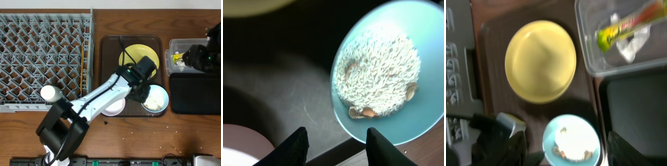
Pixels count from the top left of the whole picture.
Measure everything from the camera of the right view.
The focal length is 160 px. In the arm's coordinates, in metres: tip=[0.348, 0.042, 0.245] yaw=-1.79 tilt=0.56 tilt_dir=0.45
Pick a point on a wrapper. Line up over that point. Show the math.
Wrapper: pixel (635, 20)
Spot straight below the gripper: (609, 104)
Offset right in the picture ≈ 0.046 m
Offset up in the picture ≈ 0.144 m
Picture right, in the arm's axes = (cos(yaw), sin(yaw)) = (cos(-1.79), sin(-1.79)) = (-0.217, -0.976)
Picture up, in the arm's axes = (-sin(yaw), cos(yaw)) = (0.976, -0.217)
Move = offset right * picture right + offset up * picture up = 0.046 * (-0.217, -0.976) + 0.144 * (0.976, -0.217) = (0.131, -0.076) m
Goal = tip + move = (0.348, 0.042) + (0.131, -0.076) = (0.479, -0.034) m
Length of the move = sqrt(0.131^2 + (-0.076)^2) = 0.151 m
Lined up before the move (within 0.02 m)? 0.151 >= 0.02, so no
